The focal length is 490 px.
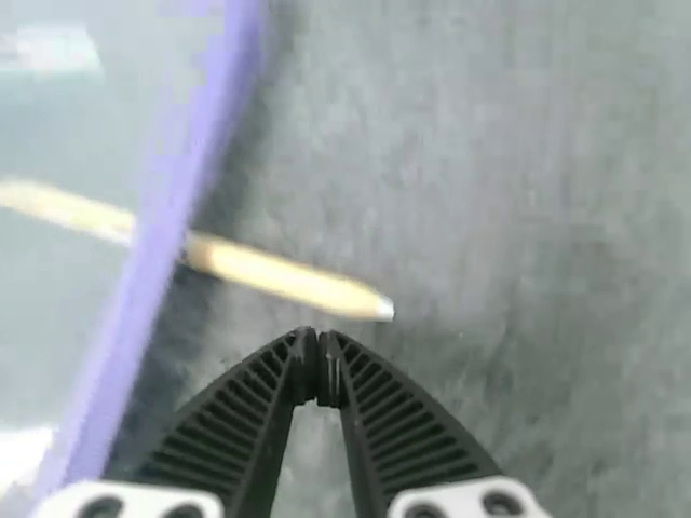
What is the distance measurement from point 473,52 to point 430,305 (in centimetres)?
11.3

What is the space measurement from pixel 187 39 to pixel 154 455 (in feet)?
0.565

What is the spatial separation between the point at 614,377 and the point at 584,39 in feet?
0.474

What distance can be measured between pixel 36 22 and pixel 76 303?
122 mm

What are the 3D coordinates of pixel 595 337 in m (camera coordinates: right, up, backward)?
(0.084, -0.027, -0.172)

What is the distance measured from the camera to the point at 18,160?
17.8 centimetres

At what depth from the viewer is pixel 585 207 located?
188 mm

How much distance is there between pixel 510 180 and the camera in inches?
7.49

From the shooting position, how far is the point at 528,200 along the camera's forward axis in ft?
0.617

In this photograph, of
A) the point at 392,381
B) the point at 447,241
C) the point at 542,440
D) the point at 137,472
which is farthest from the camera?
the point at 447,241

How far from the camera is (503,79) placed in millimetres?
205

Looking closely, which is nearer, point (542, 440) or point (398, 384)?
point (398, 384)

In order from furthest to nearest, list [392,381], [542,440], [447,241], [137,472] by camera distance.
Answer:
[447,241] → [542,440] → [392,381] → [137,472]

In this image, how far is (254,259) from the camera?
167 millimetres

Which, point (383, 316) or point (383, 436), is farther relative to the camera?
point (383, 316)

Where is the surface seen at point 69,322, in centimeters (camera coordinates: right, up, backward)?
(-9.5, -2.1, -16.2)

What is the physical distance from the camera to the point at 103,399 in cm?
15.3

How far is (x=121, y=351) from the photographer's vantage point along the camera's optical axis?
158mm

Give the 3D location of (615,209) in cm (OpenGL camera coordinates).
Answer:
(10.0, 1.9, -18.9)

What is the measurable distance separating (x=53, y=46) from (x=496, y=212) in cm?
18.7

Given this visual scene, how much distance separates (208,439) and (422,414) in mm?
41

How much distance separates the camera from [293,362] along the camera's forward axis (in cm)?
11.5

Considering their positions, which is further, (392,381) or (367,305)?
(367,305)
